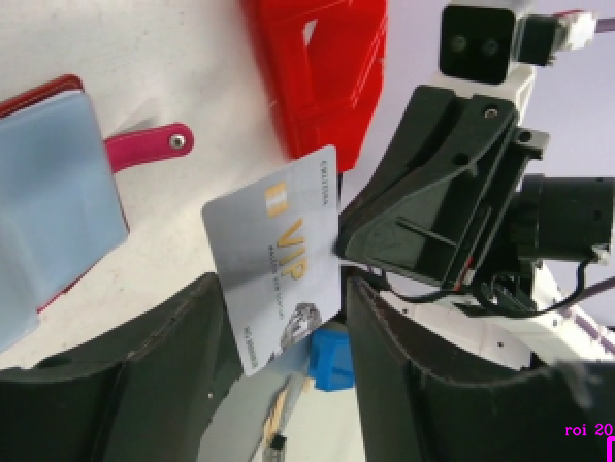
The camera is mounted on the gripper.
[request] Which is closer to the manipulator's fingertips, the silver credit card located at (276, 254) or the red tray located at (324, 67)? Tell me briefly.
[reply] Nearer: the silver credit card
